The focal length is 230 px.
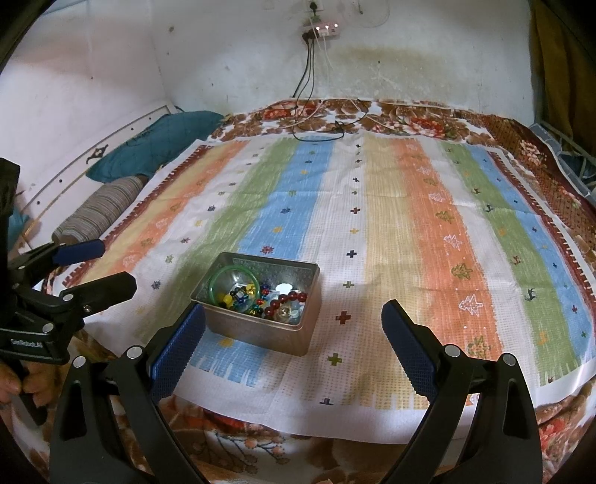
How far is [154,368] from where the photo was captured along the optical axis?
6.1 centimetres

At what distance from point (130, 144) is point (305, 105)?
0.855m

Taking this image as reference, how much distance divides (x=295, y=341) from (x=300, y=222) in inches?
10.04

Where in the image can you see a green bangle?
[213,280]

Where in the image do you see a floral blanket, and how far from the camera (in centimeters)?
(335, 111), 90.6 centimeters

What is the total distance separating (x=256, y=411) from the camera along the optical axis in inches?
7.30

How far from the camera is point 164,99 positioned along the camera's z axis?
1.029m

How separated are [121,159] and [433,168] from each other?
1.162m

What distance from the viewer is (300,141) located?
756 millimetres

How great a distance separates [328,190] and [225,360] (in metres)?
0.397

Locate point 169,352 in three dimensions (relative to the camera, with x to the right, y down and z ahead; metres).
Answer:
(-0.049, 0.042, 0.071)

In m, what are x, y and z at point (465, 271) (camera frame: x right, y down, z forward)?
(0.270, 0.045, 0.295)

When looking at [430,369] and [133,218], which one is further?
[133,218]

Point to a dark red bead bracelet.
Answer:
(291, 298)

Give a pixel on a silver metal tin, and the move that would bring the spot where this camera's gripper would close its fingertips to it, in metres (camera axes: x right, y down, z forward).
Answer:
(261, 333), offset (-0.041, 0.062, 0.108)

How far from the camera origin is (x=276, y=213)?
47.1 centimetres

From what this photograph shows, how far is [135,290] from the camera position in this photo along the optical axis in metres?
0.117

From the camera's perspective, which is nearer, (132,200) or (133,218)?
(133,218)

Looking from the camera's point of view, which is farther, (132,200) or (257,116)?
(257,116)

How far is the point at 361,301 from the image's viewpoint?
29.3cm

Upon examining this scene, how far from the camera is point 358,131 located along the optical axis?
2.484 ft
